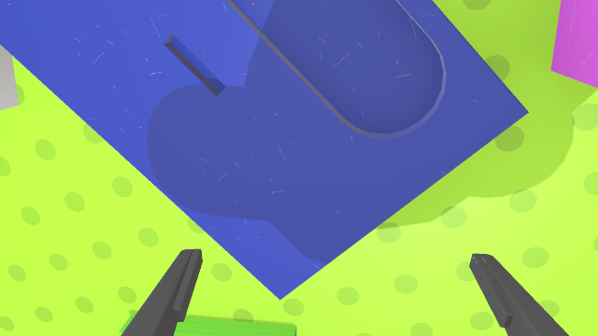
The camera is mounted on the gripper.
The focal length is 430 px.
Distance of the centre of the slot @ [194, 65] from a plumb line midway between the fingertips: 2.6 inches
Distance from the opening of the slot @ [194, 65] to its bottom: 0.2 inches
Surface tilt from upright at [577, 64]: 0°
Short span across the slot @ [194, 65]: 0.2 inches
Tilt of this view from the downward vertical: 23°
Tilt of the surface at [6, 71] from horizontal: 90°
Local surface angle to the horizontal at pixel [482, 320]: 0°
